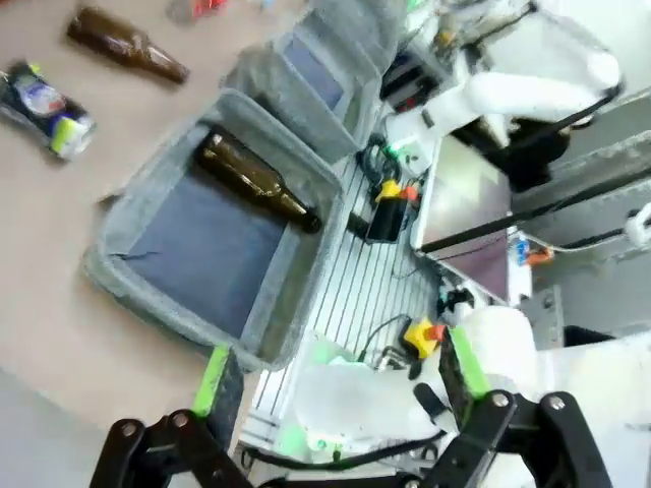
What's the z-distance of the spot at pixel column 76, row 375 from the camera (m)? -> Approx. 0.285 m
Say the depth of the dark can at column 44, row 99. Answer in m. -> Approx. 0.276 m
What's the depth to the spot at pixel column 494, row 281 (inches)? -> Approx. 43.4 in
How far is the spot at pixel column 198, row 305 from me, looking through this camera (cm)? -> Approx. 39.7 cm
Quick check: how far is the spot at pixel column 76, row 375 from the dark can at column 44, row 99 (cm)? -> Approx. 28.0 cm
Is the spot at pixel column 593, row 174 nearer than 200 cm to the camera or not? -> Nope
